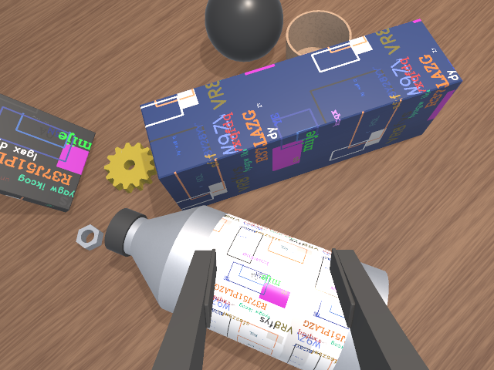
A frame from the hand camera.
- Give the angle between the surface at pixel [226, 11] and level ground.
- 37°
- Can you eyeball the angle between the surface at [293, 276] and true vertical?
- 77°
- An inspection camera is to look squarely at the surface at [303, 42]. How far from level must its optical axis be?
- 5°
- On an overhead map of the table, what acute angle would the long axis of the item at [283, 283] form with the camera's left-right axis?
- 22°
